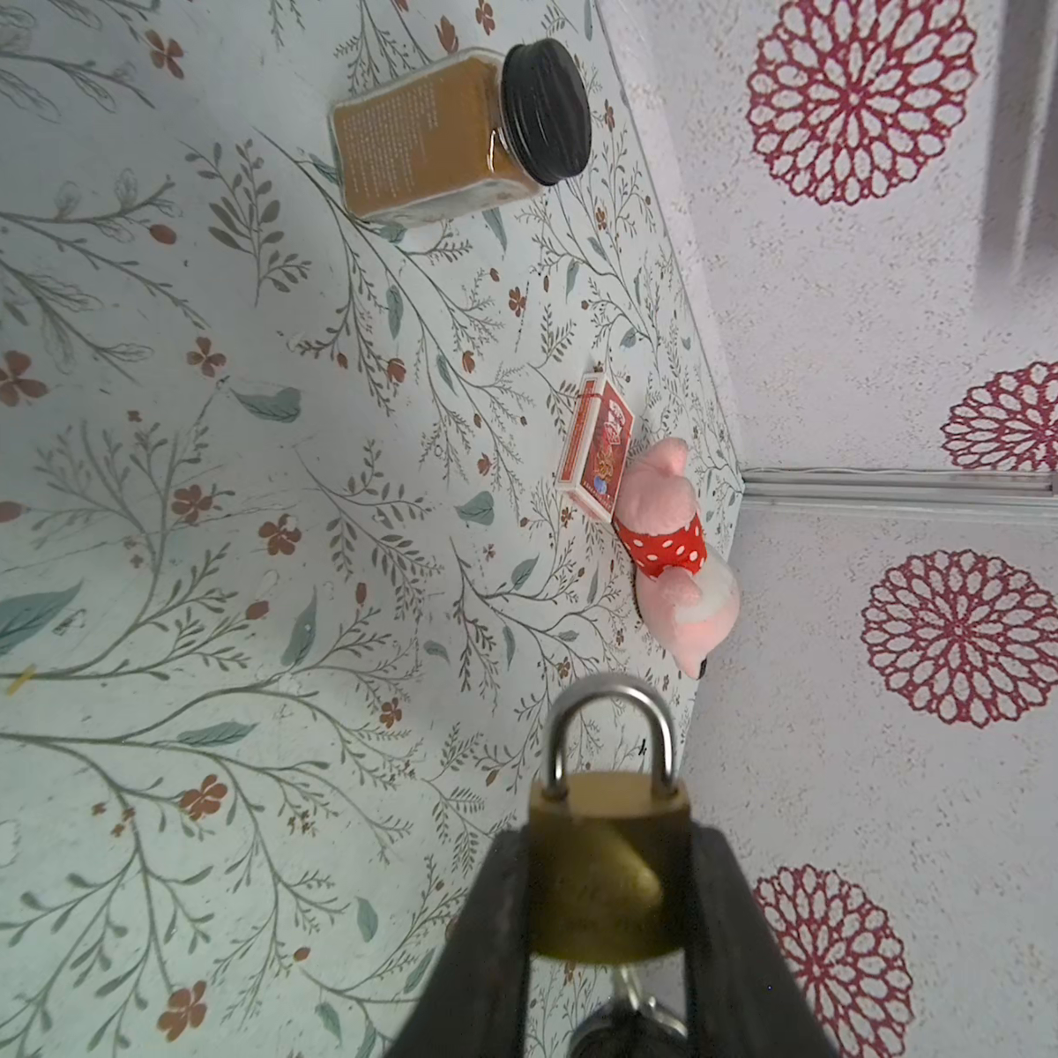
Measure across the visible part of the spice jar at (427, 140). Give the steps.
Real size: about 10.7 cm
Opposite edges: (339, 162), (587, 103)
Size in the image = sqrt((587 - 339)^2 + (162 - 103)^2) = 255 px
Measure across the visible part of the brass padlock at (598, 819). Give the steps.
Real size: about 2.4 cm
Opposite edges: (529, 819), (689, 819)
Size in the image = 689 - 529 = 160 px
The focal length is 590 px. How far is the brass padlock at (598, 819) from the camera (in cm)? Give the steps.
Distance from the camera = focal length * real size / size in the image = 590 * 2.4 / 160 = 8.8 cm
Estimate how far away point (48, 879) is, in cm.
18.5
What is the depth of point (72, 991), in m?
0.19
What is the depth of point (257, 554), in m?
0.24
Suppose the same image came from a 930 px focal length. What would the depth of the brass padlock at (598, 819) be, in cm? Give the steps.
Distance from the camera = focal length * real size / size in the image = 930 * 2.4 / 160 = 13.9 cm
